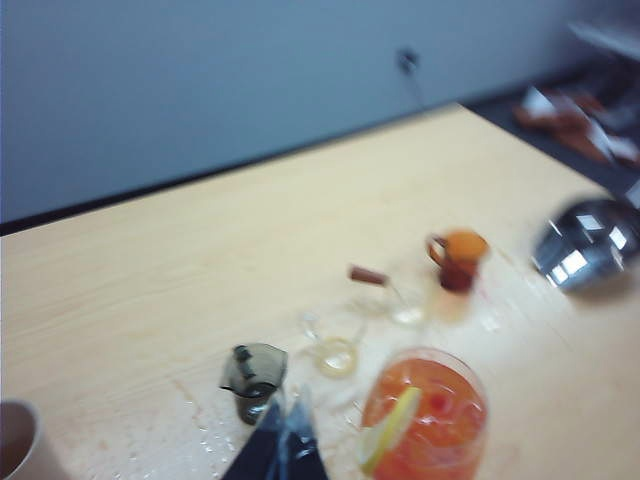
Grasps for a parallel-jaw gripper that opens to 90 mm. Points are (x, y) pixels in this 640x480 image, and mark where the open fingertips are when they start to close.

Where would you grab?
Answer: [[430, 261], [491, 269]]

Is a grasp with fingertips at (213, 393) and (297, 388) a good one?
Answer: Yes

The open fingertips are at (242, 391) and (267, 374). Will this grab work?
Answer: No

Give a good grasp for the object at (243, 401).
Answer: [[212, 392], [298, 373]]

